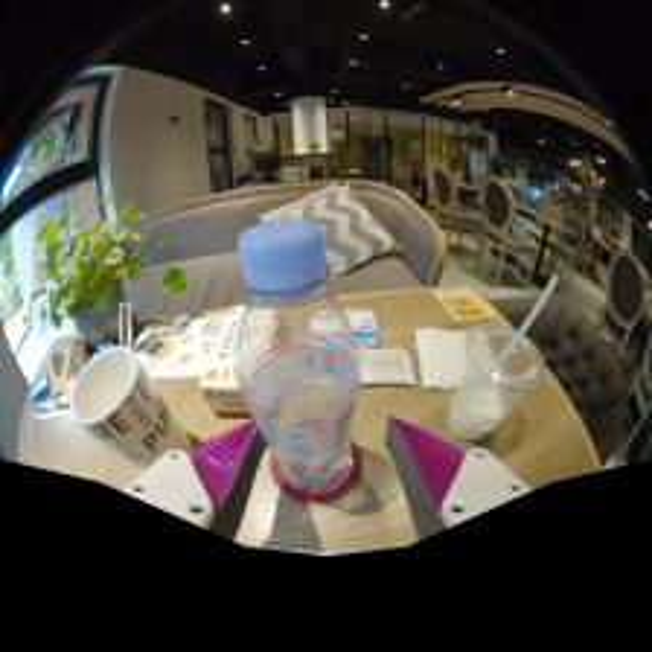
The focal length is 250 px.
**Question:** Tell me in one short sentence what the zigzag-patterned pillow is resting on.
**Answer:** The zigzag-patterned pillow is resting on the grey sofa.

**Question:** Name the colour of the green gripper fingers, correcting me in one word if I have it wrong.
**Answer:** Purple

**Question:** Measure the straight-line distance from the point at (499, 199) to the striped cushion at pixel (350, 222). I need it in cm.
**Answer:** About 161.5 cm, straight-line.

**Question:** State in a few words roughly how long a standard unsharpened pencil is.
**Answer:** About 19 centimetres

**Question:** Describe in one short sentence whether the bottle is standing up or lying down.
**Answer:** The bottle is standing upright.

